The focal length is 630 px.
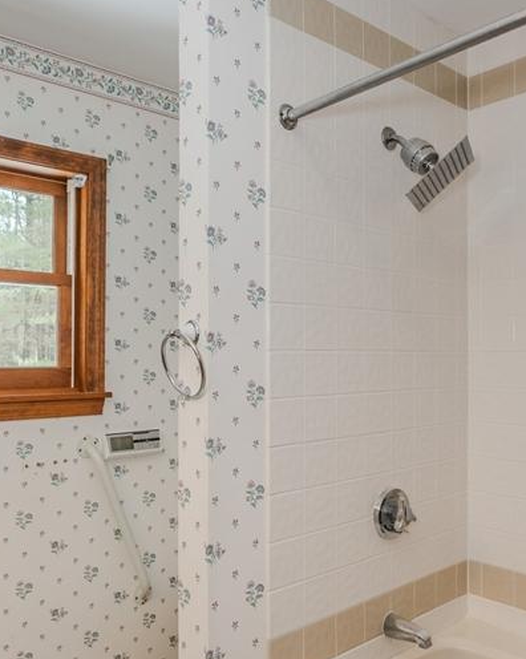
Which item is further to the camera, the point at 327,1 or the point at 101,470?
the point at 101,470

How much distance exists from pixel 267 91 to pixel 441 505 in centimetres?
128

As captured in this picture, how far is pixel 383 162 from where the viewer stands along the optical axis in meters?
1.78

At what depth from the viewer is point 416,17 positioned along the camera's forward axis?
75.9 inches

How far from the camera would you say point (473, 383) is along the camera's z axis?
203 cm

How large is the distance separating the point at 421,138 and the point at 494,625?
1.50 meters

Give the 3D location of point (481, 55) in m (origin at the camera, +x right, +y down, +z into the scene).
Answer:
(0.70, -0.87, 2.10)

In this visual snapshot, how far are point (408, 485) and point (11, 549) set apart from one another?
1387 millimetres

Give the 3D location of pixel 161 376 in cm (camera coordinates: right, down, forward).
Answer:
(-41, 20, 260)

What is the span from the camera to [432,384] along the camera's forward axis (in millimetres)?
1901

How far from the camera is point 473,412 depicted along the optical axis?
2027 mm

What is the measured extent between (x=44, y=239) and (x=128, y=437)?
81cm

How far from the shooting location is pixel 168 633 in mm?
2544

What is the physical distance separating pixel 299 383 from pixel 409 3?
46.1 inches

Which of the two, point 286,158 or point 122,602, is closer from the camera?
point 286,158

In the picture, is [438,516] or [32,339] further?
[32,339]

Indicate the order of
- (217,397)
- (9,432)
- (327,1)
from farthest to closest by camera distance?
(9,432) → (327,1) → (217,397)

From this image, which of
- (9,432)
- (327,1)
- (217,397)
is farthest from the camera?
(9,432)

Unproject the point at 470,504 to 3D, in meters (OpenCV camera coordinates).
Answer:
(0.69, 0.58, 2.01)

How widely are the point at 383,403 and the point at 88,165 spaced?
1.46 m

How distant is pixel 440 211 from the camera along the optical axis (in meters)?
1.98

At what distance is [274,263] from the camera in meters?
1.49

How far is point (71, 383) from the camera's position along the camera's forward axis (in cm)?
244
